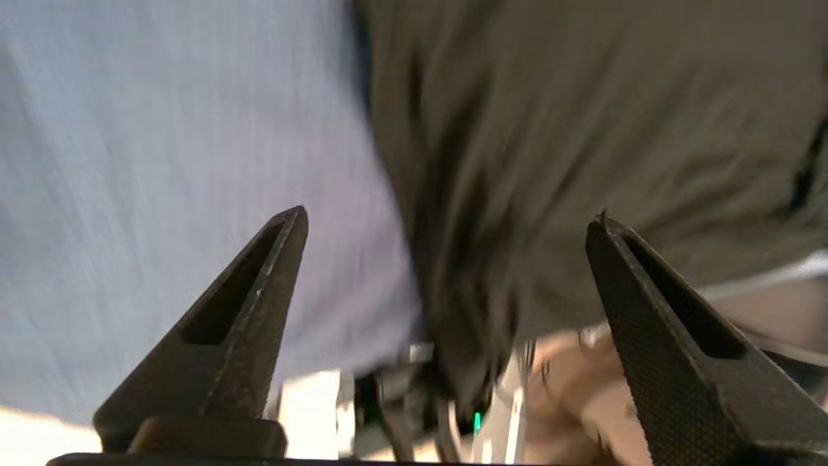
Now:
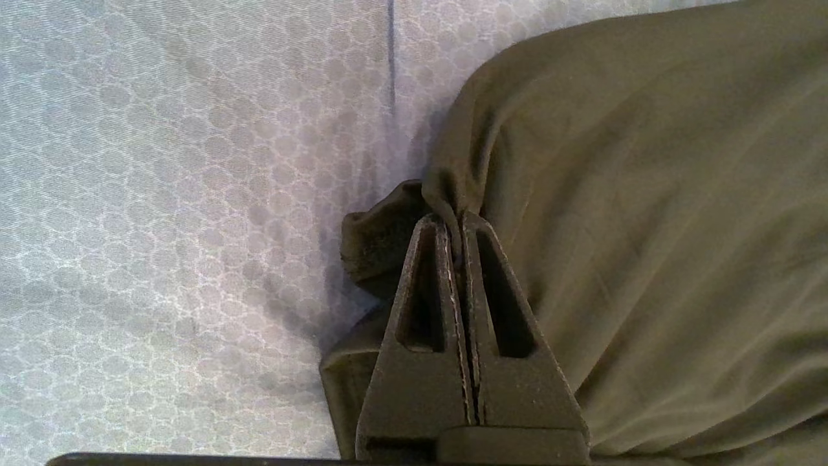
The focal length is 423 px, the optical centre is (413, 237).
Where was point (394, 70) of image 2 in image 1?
out of view
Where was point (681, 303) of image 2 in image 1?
[627, 124]
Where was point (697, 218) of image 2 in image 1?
[639, 56]
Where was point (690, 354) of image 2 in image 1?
[632, 163]
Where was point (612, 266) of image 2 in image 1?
[583, 90]
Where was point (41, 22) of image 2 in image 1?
out of view
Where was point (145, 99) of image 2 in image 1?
out of view
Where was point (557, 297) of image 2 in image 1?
[548, 110]
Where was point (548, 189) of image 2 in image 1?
[541, 25]
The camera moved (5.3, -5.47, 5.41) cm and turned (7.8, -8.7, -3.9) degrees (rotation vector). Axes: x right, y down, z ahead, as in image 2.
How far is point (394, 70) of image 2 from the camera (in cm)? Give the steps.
Same point in image 1: out of view, so can't triangulate
Depth: about 13.8 cm
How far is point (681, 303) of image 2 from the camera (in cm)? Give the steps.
Same point in image 1: (627, 124)
Lens distortion: small
With the camera's turn undone = (627, 124) rotated by (-7.8, 8.7, 3.9) degrees = (714, 194)
Shift in y = 194 - 303 = -109 px
Pixels from centre = 194 - 237 = -43 px
Depth = (focal length * move down - pixels from centre * move ahead) / shift = (423 * (-5.47) - (-43) * 5.41) / (-109) = (-2313.81 - (-232.63)) / (-109) = -2081.18 / (-109) = 19.1 cm
